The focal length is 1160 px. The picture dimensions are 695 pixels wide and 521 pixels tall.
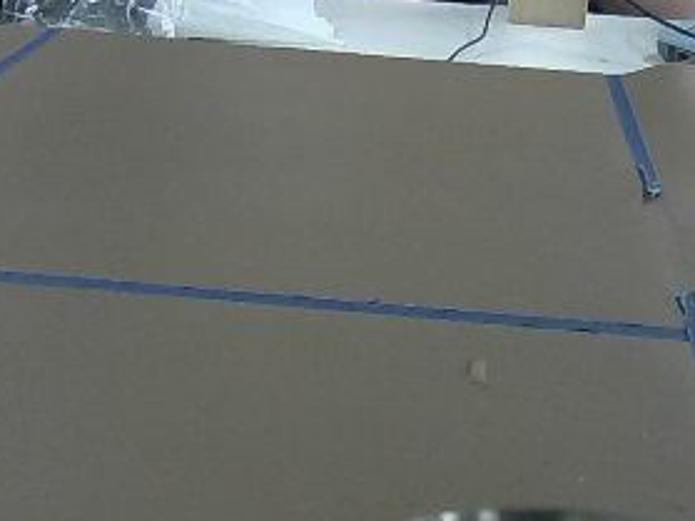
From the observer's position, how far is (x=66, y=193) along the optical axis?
22.92 inches

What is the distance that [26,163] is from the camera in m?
0.616

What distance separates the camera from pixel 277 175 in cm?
61.6

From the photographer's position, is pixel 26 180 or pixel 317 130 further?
pixel 317 130

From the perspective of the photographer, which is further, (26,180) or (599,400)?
(26,180)

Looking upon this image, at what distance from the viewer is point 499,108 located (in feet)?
2.426

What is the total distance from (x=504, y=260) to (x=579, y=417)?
0.440 ft

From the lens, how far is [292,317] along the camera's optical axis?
0.468 m

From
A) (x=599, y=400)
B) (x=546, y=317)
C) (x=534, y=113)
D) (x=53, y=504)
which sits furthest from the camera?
(x=534, y=113)

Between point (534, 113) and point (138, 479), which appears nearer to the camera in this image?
point (138, 479)

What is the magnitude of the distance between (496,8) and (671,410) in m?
1.132

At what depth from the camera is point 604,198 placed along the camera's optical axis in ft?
1.982

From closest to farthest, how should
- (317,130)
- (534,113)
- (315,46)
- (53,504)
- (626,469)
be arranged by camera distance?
(53,504) < (626,469) < (317,130) < (534,113) < (315,46)

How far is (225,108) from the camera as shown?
28.13 inches

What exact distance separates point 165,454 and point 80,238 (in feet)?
0.597

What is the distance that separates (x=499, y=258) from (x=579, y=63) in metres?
0.786

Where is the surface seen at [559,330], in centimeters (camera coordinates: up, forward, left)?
(-2.8, 46.7, -8.6)

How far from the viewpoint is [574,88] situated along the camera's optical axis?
78.8 cm

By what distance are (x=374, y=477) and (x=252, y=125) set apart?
1.170 feet

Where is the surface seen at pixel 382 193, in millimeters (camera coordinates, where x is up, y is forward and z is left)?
(34, 599, -18)

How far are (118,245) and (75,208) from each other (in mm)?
49

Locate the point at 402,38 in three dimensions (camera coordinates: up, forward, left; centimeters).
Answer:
(24.6, 131.3, -6.2)

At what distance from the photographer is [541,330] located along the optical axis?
18.36 inches
